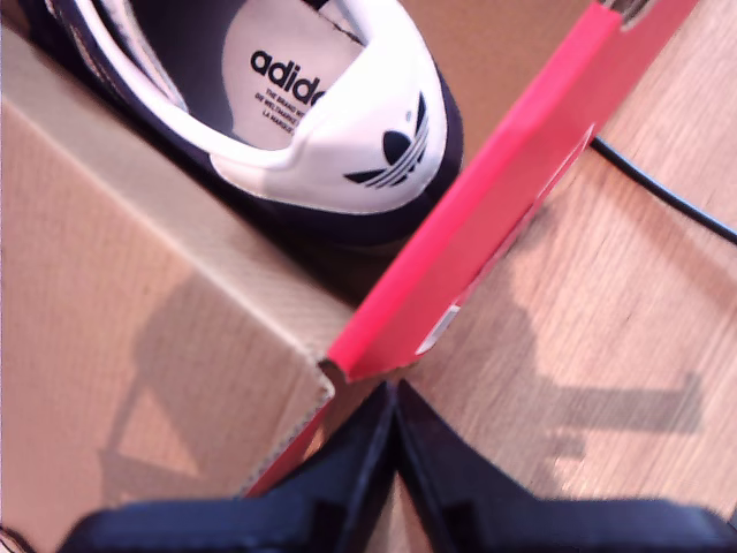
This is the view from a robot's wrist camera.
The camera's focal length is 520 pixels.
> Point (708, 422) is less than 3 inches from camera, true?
no
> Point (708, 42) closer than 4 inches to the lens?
no
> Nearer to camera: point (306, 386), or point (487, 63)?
point (306, 386)
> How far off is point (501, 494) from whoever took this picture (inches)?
approximately 3.1 inches
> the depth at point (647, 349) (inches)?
approximately 7.3 inches
